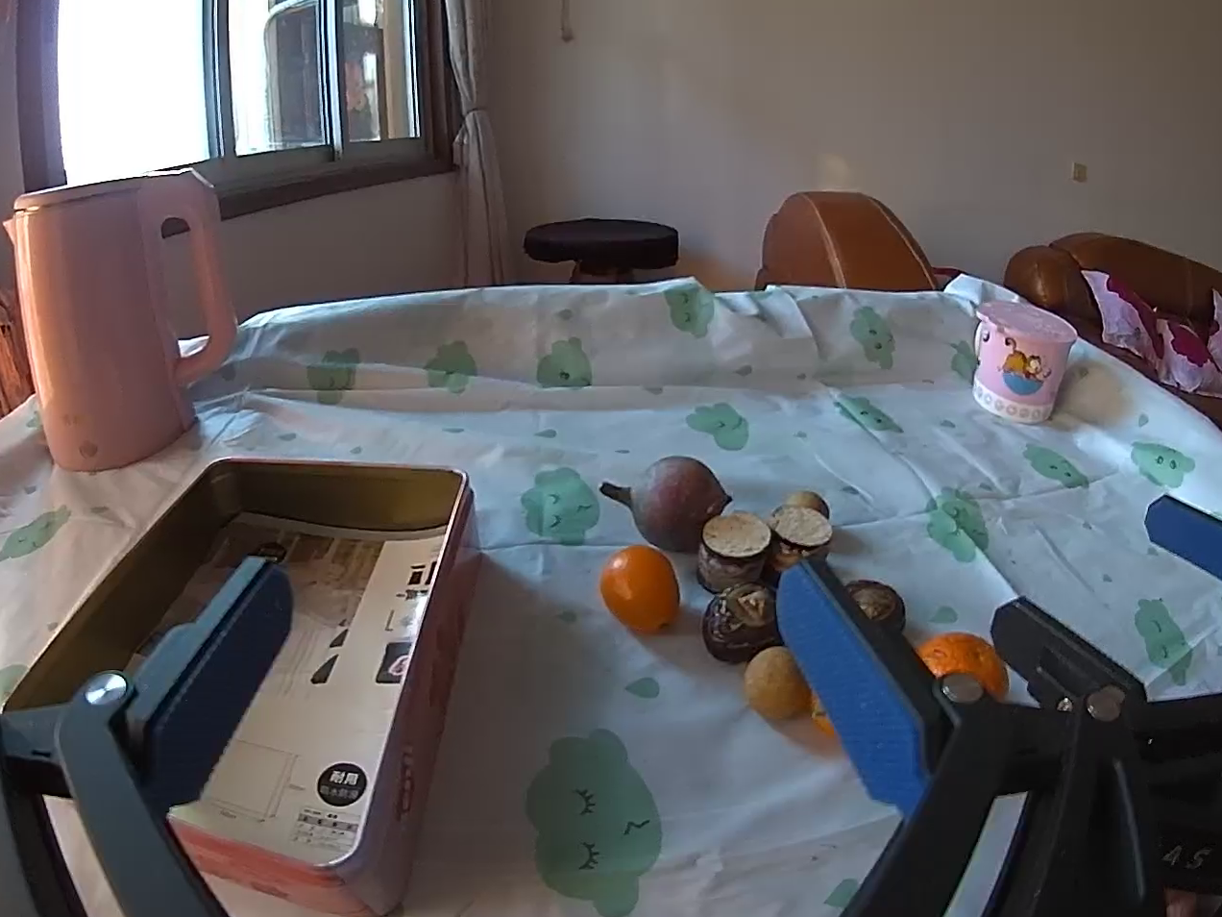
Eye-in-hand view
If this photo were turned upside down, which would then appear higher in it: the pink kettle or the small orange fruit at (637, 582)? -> the small orange fruit
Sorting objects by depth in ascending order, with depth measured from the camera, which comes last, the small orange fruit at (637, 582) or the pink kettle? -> the pink kettle
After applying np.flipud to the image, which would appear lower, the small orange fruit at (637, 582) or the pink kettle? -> the pink kettle
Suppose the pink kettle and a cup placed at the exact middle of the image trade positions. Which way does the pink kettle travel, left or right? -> right
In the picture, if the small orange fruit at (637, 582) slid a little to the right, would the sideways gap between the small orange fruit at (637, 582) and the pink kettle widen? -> yes
